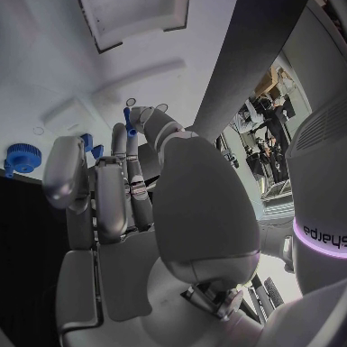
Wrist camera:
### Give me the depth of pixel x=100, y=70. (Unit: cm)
Around 8.1 cm.

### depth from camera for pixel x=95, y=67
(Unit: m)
Around 0.075 m.

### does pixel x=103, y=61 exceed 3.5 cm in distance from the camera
Yes.

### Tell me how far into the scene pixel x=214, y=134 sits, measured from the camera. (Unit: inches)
Around 16.8 in.

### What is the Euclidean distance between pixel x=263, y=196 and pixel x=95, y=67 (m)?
Around 3.627 m.

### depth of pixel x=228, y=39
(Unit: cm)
Around 10.4 cm.

